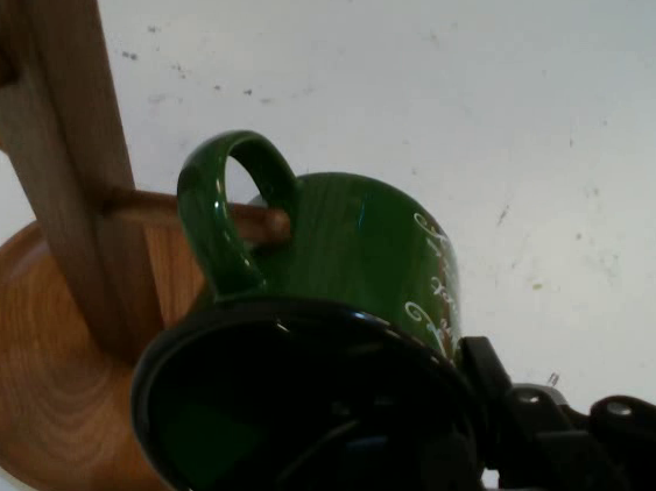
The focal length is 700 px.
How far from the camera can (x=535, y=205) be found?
0.410m

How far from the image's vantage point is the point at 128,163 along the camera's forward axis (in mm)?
190

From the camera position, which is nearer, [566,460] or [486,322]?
[566,460]

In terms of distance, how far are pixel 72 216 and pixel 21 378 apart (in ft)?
0.505

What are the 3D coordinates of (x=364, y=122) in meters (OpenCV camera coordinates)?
(0.022, -0.074, 0.422)

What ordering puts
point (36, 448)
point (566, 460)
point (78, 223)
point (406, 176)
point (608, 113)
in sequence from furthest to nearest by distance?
point (608, 113) > point (406, 176) > point (36, 448) > point (78, 223) > point (566, 460)

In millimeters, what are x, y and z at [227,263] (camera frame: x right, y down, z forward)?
(-21, 4, 145)

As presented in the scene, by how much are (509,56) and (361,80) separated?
0.103 m

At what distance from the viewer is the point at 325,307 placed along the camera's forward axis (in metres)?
0.142

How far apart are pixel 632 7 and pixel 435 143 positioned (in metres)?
0.198

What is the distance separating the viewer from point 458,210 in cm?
40.2

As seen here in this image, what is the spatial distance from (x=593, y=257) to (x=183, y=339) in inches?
12.21

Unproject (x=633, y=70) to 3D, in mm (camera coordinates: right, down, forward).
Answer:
(201, -116, 471)

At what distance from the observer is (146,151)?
0.392 m

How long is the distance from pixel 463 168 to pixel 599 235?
0.283ft

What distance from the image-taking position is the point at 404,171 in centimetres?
40.9

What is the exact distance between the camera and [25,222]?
362 mm

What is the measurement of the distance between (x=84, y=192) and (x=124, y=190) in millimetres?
14

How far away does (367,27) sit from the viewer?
458mm

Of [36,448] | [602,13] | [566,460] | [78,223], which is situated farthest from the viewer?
[602,13]

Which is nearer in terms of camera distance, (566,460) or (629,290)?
(566,460)

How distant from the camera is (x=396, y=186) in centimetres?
40.4
